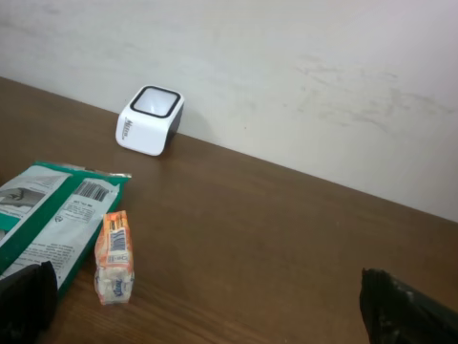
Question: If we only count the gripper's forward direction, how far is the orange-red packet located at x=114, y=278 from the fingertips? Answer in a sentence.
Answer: Depth-wise, along the approach, the orange-red packet located at x=114, y=278 lies in front of the fingers by 5 in.

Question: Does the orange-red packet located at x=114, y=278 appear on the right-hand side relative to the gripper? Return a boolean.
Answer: false

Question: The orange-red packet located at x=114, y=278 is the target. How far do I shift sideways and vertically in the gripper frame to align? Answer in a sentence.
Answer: The alignment correction needed for the orange-red packet located at x=114, y=278 in the tool frame is 3 in to the left and 5 in down.

